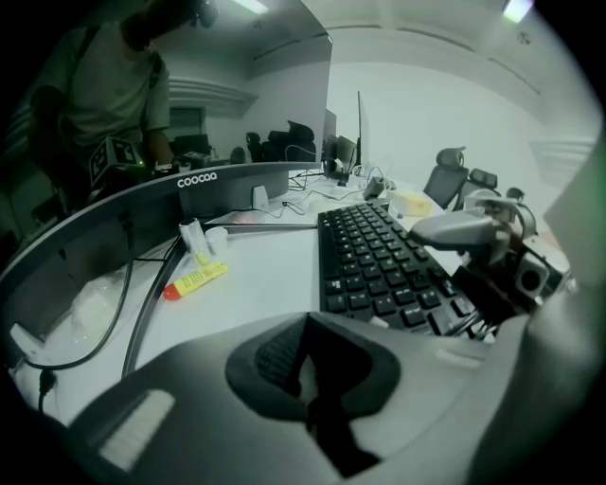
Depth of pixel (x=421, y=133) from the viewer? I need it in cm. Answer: 126.8
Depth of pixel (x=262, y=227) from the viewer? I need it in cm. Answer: 23.4
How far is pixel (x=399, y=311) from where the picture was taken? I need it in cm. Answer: 11.1
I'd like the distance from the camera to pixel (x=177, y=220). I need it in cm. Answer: 18.5
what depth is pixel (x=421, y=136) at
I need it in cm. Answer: 128.7
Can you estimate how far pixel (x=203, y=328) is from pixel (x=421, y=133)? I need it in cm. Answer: 248.5
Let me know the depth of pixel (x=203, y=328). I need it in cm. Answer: 10.2
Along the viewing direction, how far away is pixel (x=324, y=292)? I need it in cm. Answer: 14.4
